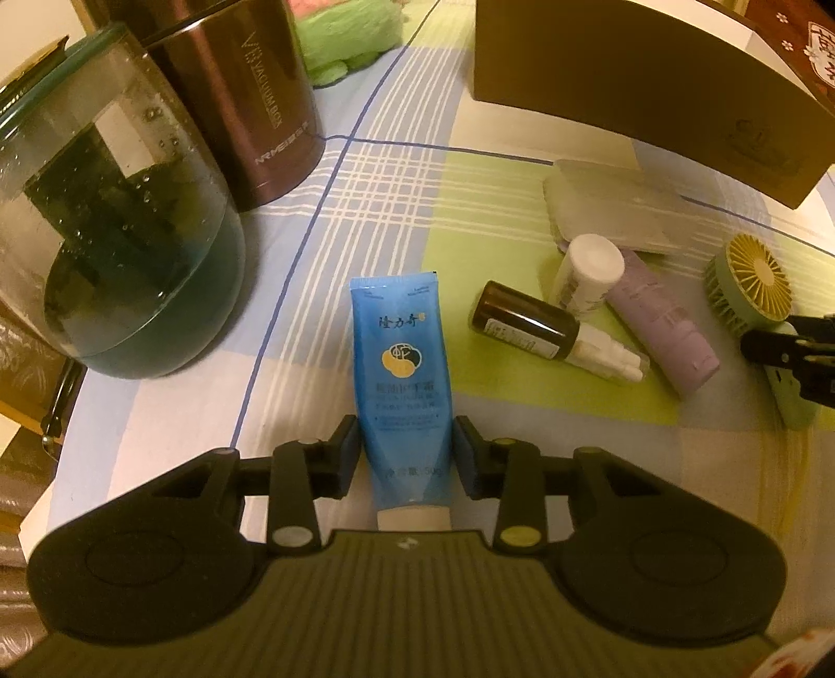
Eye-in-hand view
The side of the image the brown box at pixel (621,67) must move toward to reach the dark bottle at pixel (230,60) is the left.
Toward the dark bottle, the blue tube must move in the image in this vertical direction: up.
The brown box at pixel (621,67) sits, compared with the blue tube, to the right in the photo.
Looking at the image, the brown box at pixel (621,67) is positioned relative to the blue tube in this vertical direction: up.
